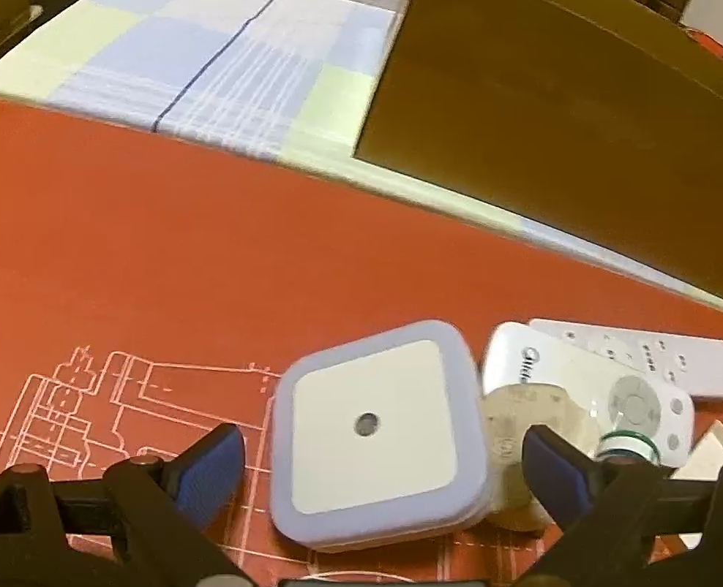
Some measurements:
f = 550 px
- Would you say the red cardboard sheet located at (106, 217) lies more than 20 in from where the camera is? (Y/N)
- N
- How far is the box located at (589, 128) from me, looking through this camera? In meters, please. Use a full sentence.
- From the viewpoint of this photo, the box located at (589, 128) is 0.272 m away.
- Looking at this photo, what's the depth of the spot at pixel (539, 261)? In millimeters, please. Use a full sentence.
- The z-distance from the camera to the spot at pixel (539, 261) is 306 mm.
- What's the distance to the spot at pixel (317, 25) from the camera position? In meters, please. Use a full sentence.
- From the lens, the spot at pixel (317, 25) is about 0.433 m away.
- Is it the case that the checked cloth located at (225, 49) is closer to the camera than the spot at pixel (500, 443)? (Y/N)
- N
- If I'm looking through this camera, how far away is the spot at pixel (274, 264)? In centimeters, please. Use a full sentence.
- The spot at pixel (274, 264) has a depth from the camera of 24.2 cm.
